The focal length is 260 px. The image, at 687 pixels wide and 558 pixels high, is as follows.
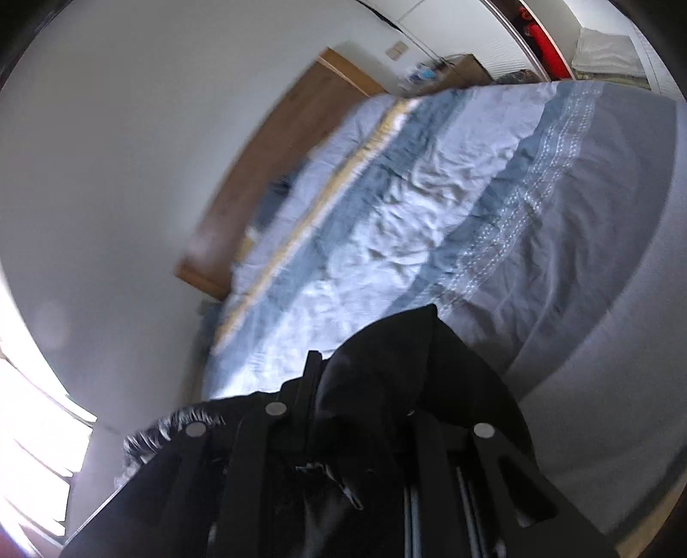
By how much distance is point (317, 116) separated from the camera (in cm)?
130.8

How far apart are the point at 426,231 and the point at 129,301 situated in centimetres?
219.4

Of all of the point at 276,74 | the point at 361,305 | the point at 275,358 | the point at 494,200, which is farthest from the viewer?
the point at 276,74

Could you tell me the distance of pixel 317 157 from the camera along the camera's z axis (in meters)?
1.222

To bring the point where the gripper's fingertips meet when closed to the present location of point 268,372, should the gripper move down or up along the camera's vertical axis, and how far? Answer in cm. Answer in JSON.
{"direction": "down", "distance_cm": 18.9}

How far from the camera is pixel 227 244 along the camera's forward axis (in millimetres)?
1649

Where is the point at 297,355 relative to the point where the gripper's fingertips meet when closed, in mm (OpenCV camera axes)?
(-96, 114, 460)

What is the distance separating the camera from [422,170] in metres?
0.543

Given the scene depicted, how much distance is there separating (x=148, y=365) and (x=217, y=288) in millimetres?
782

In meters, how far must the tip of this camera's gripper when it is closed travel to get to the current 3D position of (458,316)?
0.213

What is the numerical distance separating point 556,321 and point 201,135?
1.822m

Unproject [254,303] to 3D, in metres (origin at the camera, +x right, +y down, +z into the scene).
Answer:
(-0.391, 0.064, 1.184)

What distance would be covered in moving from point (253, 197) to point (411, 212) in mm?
1301

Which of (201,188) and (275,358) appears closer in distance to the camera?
(275,358)

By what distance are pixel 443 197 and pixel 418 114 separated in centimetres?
51.8

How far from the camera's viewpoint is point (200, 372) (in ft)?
5.838

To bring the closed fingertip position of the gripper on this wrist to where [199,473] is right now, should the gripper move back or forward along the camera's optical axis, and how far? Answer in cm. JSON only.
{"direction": "back", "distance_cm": 7.8}

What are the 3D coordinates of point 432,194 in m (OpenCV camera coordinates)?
(0.176, -0.180, 0.453)

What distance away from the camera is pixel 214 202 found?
149.7 cm

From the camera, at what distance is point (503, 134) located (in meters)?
0.344

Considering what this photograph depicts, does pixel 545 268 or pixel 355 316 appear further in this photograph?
pixel 355 316

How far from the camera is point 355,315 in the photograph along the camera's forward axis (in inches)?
18.94

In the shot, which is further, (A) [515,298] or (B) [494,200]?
(B) [494,200]

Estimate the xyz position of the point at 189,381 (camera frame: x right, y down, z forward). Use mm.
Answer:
(-1103, 677, 1646)

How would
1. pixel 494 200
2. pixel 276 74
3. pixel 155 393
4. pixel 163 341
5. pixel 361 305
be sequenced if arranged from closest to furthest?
pixel 494 200 → pixel 361 305 → pixel 276 74 → pixel 155 393 → pixel 163 341

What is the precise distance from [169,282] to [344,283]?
175.3 cm

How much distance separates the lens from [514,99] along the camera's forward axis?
0.337 m
